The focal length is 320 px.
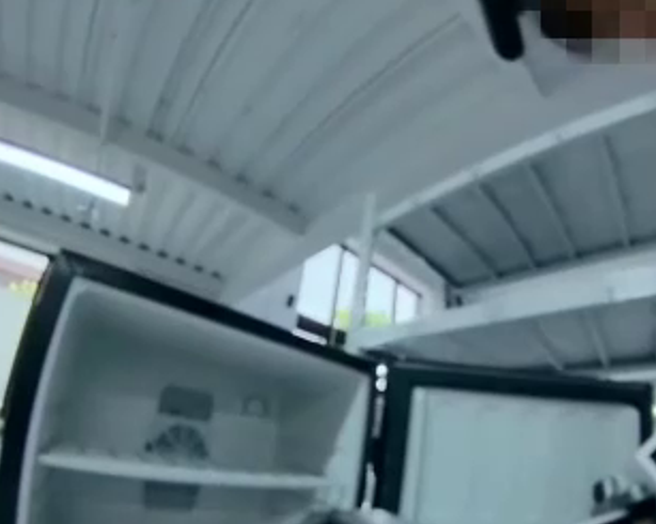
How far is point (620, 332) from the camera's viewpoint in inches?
24.22

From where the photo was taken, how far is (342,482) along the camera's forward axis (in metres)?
0.36

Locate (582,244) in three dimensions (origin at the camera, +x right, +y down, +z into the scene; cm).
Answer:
(90.3, -10.9, 101.3)

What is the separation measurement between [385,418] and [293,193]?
2399 mm

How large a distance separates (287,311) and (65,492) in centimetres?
427.0

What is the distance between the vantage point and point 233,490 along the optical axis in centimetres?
42.4

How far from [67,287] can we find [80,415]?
234 mm

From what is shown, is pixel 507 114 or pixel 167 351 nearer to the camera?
pixel 167 351

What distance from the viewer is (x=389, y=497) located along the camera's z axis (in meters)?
0.31

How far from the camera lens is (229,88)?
1869mm

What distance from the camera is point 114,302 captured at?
268 mm

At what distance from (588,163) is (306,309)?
397.6cm

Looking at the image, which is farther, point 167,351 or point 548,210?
point 548,210

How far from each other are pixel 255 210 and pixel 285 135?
2.130 ft

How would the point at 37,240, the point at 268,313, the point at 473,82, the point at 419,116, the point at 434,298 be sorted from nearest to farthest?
the point at 473,82 < the point at 419,116 < the point at 37,240 < the point at 268,313 < the point at 434,298

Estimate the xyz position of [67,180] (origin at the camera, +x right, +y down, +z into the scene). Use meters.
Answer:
(-1.841, -0.688, 2.016)

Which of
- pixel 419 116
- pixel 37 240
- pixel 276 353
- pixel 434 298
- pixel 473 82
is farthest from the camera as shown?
pixel 434 298

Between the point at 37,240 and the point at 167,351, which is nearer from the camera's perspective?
the point at 167,351

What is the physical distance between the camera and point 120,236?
11.140 feet

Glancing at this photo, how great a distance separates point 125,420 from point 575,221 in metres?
1.29

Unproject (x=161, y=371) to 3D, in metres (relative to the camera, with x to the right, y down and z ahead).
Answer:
(-0.253, 0.153, 0.431)

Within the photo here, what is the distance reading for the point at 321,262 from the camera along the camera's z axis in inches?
187.65

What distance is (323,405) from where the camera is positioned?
17.99 inches
